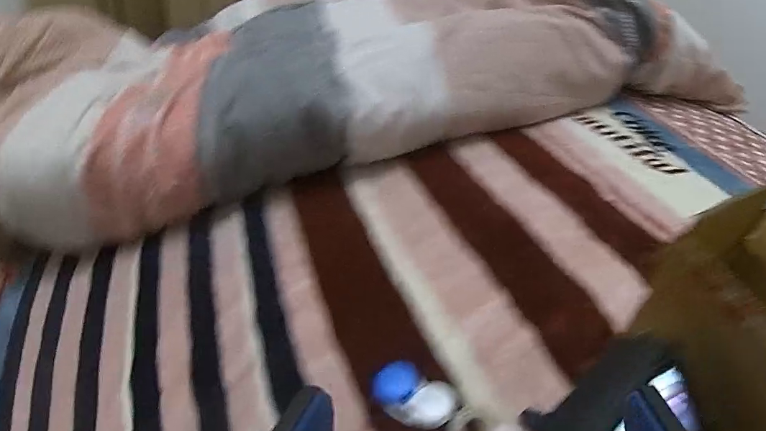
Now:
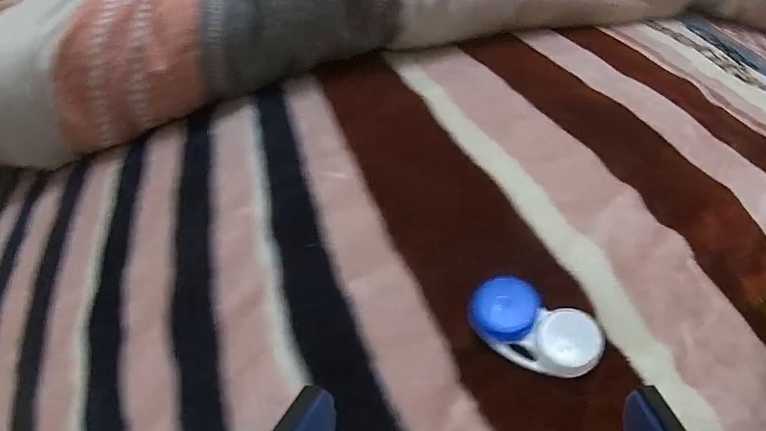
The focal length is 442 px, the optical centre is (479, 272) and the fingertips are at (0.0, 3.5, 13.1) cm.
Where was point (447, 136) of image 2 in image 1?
[379, 251]
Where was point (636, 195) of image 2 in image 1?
[509, 297]
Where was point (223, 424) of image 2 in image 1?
out of view
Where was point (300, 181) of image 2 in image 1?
[274, 288]
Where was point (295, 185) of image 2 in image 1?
[271, 291]
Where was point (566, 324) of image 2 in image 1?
[436, 392]
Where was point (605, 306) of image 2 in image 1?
[466, 381]
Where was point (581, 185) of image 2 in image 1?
[467, 291]
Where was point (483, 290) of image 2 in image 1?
[385, 371]
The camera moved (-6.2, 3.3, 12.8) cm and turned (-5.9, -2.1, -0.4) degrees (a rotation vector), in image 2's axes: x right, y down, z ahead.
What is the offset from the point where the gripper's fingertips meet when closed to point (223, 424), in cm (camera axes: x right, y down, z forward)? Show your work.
Same point in image 1: out of view, so can't triangulate
Depth by eye ≈ 16.6 cm
Right of the camera ≈ -11.5 cm
Down from the camera ≈ 6.8 cm
Offset = (right, down, depth) − fingertips = (-11.5, 6.8, 16.6) − (0.0, 3.5, 13.1) = (-11.5, 3.3, 3.5) cm
Between the fingers? no
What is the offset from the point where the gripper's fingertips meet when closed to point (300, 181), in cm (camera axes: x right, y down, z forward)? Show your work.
Same point in image 1: (274, 288)
Lens distortion: too large to triangulate
Depth by eye ≈ 27.5 cm
Right of the camera ≈ -12.1 cm
Down from the camera ≈ -6.1 cm
Offset = (right, down, depth) − fingertips = (-12.1, -6.1, 27.5) − (0.0, 3.5, 13.1) = (-12.1, -9.6, 14.4) cm
Between the fingers? no
